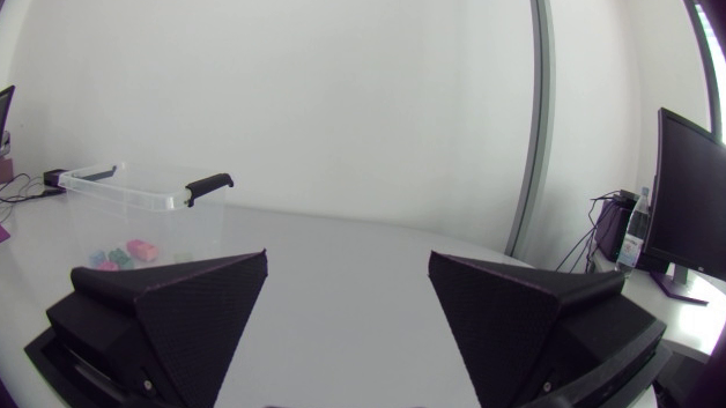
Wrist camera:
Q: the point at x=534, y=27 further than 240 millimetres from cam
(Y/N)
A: Y
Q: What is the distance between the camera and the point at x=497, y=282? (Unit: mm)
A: Roughly 67 millimetres from the viewpoint.
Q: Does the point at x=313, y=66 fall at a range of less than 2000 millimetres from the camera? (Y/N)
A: Y
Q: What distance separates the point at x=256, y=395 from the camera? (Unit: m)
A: The point at x=256, y=395 sits about 0.197 metres away.
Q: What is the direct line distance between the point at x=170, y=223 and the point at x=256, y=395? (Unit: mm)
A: Best guess: 204 millimetres.
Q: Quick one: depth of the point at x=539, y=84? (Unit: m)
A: The point at x=539, y=84 sits about 0.540 metres away.
